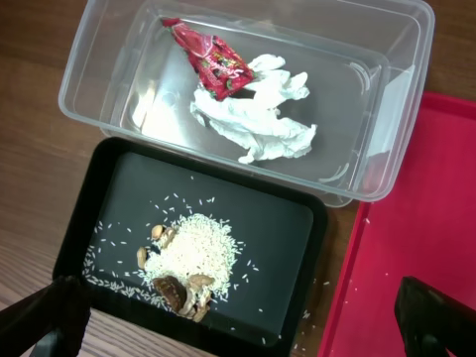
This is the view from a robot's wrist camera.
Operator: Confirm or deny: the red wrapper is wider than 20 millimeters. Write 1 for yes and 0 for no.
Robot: 1
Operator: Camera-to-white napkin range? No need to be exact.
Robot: 349 millimeters
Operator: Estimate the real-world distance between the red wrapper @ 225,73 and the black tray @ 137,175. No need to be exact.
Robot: 160 millimeters
